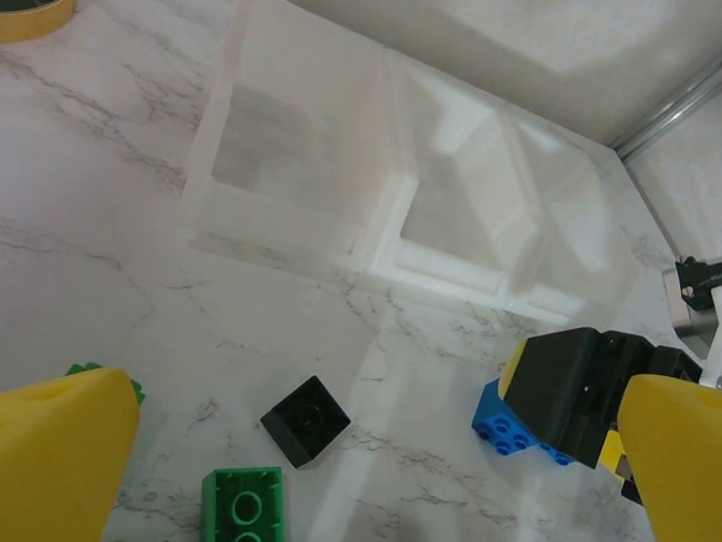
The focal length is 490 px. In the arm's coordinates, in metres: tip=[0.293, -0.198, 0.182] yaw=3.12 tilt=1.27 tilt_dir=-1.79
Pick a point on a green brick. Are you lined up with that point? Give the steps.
Green brick: at (241, 509)
Going straight down, the gripper lands at: (171, 530)
Offset right in the picture ≈ 0.024 m
Offset up in the picture ≈ 0.009 m
Picture right, in the arm's axes = (cos(yaw), sin(yaw)) = (cos(3.12), sin(3.12)) = (-1.000, 0.022)
Picture up, in the arm's axes = (-sin(yaw), cos(yaw)) = (-0.022, -1.000)
Move = offset right × picture right + offset up × picture up = 0.024 × (-1.000, 0.022) + 0.009 × (-0.022, -1.000) = (-0.024, -0.008) m
Goal = tip + move = (0.293, -0.198) + (-0.024, -0.008) = (0.269, -0.206) m
Distance to move = √((-0.024)² + (-0.008)²) = 0.025 m
Lined up (within 0.02 m)? 0.025 ≥ 0.02, so no
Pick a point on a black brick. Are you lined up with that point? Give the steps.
Black brick: at (304, 420)
Going straight down, the gripper lands at: (171, 530)
Offset right in the picture ≈ 0.047 m
Offset up in the picture ≈ 0.051 m
Picture right, in the arm's axes = (cos(yaw), sin(yaw)) = (cos(3.12), sin(3.12)) = (-1.000, 0.022)
Picture up, in the arm's axes = (-sin(yaw), cos(yaw)) = (-0.022, -1.000)
Move = offset right × picture right + offset up × picture up = 0.047 × (-1.000, 0.022) + 0.051 × (-0.022, -1.000) = (-0.048, -0.050) m
Goal = tip + move = (0.293, -0.198) + (-0.048, -0.050) = (0.245, -0.248) m
Distance to move = √((-0.048)² + (-0.050)²) = 0.069 m
Lined up (within 0.02 m)? 0.069 ≥ 0.02, so no
